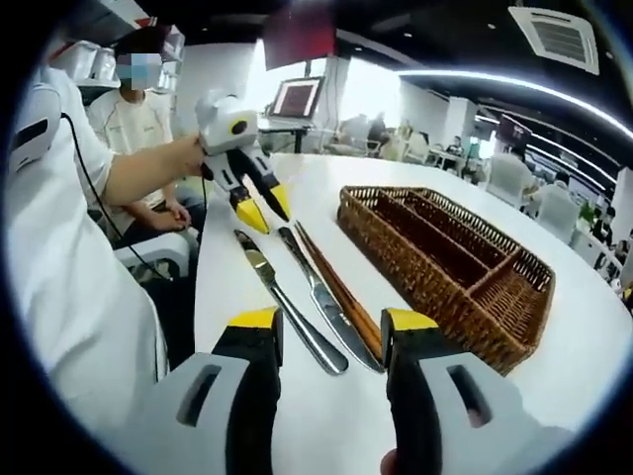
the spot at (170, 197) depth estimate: 640 millimetres
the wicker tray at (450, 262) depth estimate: 244 millimetres
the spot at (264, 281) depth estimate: 203 millimetres
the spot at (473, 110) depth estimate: 4034 millimetres
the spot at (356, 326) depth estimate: 170 millimetres
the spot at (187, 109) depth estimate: 2713 millimetres
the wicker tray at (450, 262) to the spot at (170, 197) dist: 883 millimetres
